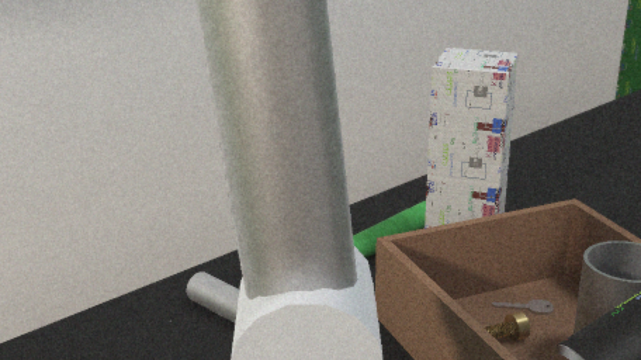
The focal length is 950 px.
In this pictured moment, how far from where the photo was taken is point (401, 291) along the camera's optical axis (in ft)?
2.472

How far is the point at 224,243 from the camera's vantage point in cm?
117.4

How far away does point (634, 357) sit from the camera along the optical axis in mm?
584

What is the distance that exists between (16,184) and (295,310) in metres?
0.625

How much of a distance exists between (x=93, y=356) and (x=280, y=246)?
15.83 inches

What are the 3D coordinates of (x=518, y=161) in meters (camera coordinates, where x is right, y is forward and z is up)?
(0.238, 1.138, 0.023)

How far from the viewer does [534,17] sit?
1484 mm

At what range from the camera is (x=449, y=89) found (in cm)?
81.0

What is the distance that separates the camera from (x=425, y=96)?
1357 mm

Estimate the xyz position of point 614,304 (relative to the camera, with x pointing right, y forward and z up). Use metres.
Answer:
(0.216, 0.685, -0.091)

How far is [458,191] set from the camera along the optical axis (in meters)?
0.843

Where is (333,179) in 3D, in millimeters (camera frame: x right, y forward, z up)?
(6, 410, 0)

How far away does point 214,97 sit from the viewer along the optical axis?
401 millimetres

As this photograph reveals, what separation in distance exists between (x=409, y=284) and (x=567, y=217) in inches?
7.63

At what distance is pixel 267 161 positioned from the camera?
394 mm
